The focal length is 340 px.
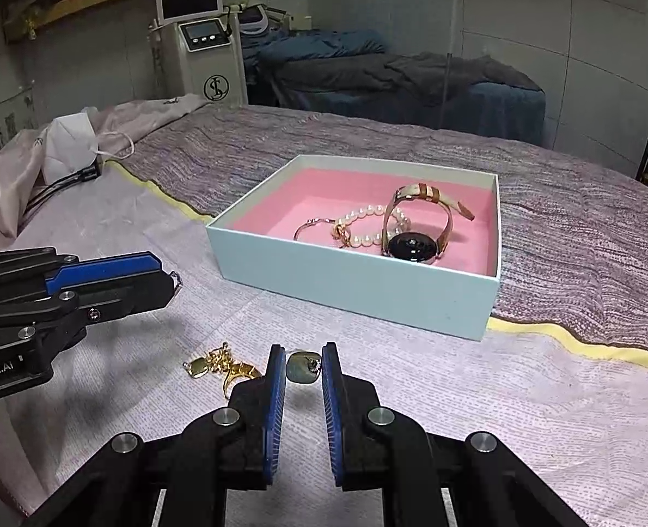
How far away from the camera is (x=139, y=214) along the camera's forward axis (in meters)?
0.341

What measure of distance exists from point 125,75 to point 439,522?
220.8 cm

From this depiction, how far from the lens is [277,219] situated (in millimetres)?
315

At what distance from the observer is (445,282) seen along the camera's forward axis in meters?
0.171

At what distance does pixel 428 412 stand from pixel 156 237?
0.288m

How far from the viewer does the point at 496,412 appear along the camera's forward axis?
144 millimetres

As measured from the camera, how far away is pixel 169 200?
0.367m

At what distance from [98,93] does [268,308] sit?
2043 millimetres

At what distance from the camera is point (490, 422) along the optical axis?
14.0 cm

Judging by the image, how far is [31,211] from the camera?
1.196 feet

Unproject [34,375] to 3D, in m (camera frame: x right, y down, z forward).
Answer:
(-0.097, 0.038, 0.076)

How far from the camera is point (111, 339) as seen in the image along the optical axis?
0.655 ft

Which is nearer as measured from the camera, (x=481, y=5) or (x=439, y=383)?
(x=439, y=383)

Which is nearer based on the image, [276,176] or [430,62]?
[276,176]

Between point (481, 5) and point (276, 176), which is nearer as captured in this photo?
point (276, 176)

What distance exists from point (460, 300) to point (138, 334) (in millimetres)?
212

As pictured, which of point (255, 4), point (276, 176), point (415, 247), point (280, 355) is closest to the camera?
point (280, 355)

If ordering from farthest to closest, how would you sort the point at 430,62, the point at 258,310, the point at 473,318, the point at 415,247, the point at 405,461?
the point at 430,62 → the point at 415,247 → the point at 258,310 → the point at 473,318 → the point at 405,461

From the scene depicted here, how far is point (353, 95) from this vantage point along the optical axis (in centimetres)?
111.9

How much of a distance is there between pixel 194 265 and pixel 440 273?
20.1 cm

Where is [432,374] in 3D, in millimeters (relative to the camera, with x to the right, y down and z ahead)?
(60, 61, 170)

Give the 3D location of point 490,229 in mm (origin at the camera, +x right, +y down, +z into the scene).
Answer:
(138, -28, 251)

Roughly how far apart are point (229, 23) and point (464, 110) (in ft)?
4.023
